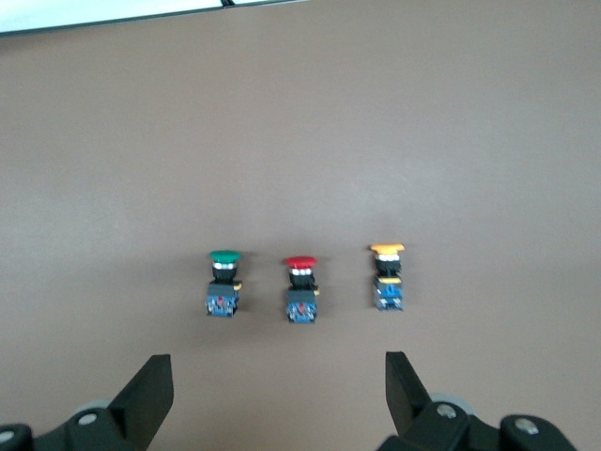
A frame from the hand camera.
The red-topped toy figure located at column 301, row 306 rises 1.1 inches from the work surface.
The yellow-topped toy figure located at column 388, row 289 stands 1.2 inches high.
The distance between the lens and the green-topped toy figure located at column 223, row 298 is 17.4 inches.
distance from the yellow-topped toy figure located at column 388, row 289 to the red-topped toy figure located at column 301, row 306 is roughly 4.1 inches
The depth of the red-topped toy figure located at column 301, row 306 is 17.3 inches.
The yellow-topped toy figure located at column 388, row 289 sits 16.8 inches from the camera.
